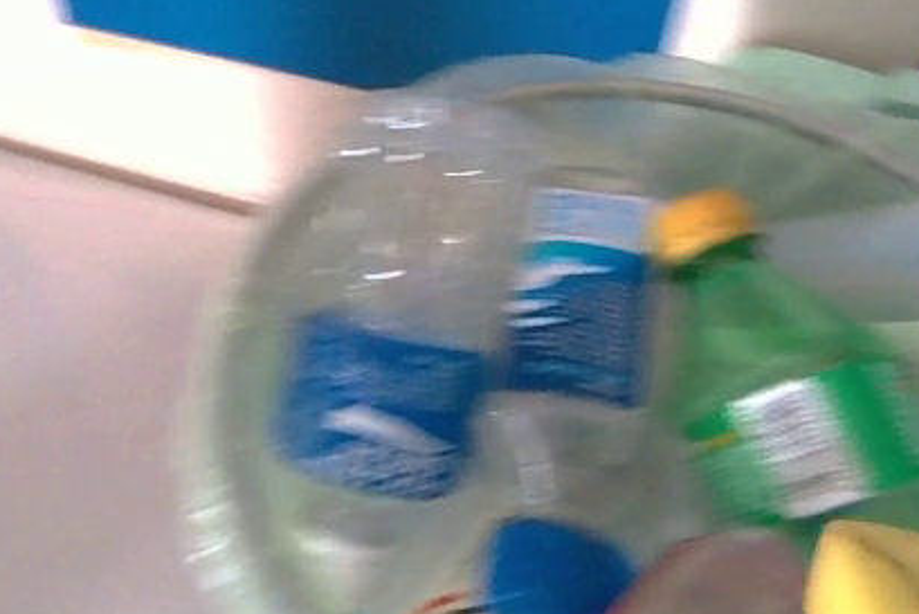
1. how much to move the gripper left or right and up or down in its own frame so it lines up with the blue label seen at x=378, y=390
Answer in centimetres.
Right: 0.1 centimetres, then down: 8.2 centimetres
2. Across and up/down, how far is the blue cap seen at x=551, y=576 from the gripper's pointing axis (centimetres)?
Right: 4.6 centimetres, then down: 11.0 centimetres
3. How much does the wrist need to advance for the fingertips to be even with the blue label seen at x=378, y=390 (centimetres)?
14.3 centimetres
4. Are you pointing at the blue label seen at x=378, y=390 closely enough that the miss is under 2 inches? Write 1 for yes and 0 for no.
0
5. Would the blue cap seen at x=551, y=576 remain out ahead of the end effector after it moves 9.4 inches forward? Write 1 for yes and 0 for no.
0
